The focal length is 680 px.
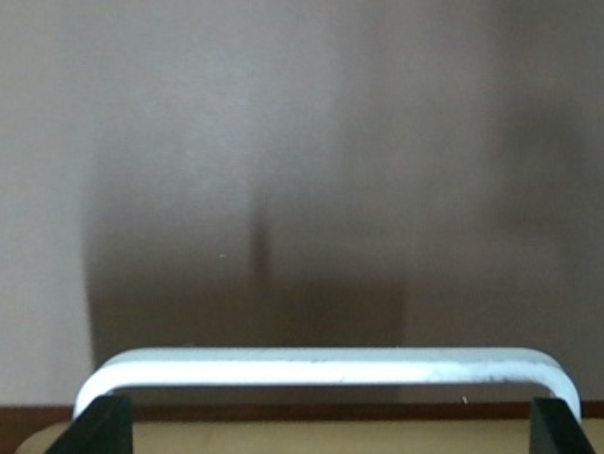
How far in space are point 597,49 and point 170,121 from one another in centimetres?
22.5

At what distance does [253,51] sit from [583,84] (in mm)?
172

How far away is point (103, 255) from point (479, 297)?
0.672 ft

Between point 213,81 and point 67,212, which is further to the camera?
point 67,212

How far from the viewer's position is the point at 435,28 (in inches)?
13.12

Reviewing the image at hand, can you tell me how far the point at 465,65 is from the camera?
0.336m

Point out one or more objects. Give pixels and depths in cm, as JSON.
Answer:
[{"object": "white bar handle", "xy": [329, 369], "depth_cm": 22.9}]

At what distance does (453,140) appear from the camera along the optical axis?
34.7cm

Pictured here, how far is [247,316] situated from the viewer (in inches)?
15.08

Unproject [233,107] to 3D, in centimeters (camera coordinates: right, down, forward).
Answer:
(-3.5, -6.3, 35.4)

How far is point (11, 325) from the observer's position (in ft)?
1.301

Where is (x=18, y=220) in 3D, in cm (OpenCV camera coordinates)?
(-15.1, -0.4, 38.1)

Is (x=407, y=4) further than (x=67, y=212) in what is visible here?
No

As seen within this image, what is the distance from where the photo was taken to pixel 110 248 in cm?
38.0

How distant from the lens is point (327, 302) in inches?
14.83

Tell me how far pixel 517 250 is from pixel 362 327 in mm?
95

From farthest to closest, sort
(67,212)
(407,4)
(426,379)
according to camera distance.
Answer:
(67,212) → (407,4) → (426,379)

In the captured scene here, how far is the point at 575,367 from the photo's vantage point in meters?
0.372
